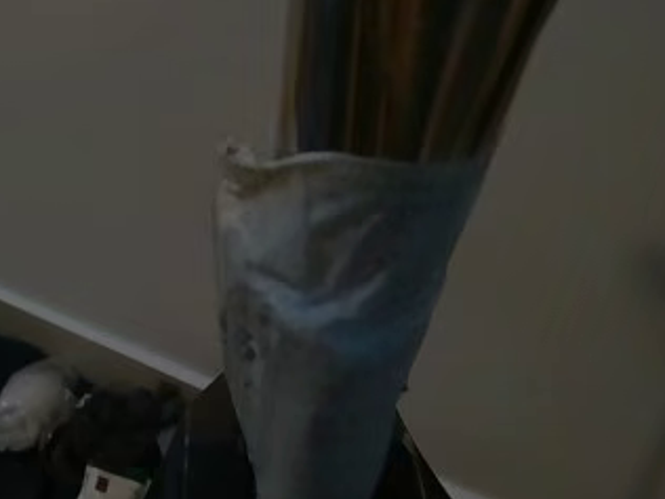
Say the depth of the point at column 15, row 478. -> About 78.2cm
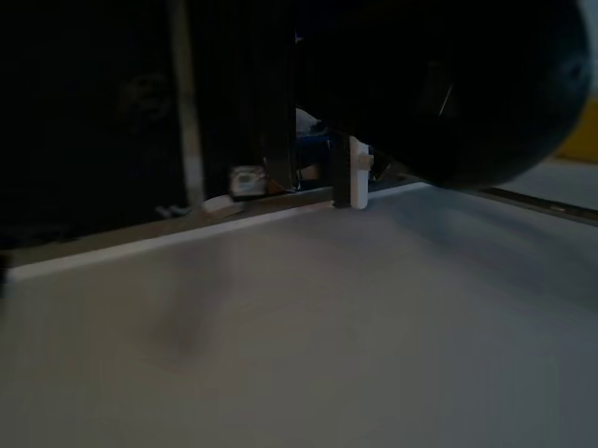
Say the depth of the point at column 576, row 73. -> About 10.0cm
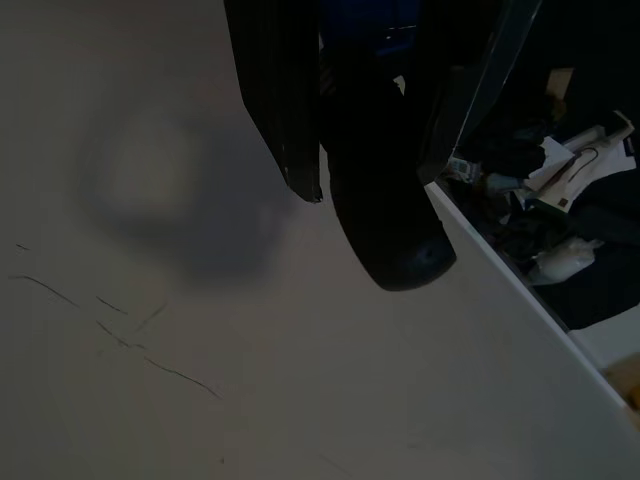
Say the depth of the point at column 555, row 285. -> About 81.5cm
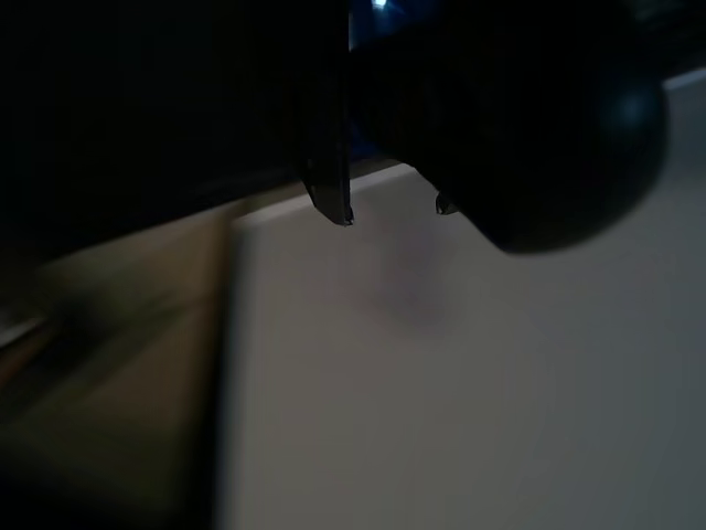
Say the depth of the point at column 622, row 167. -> About 6.9cm
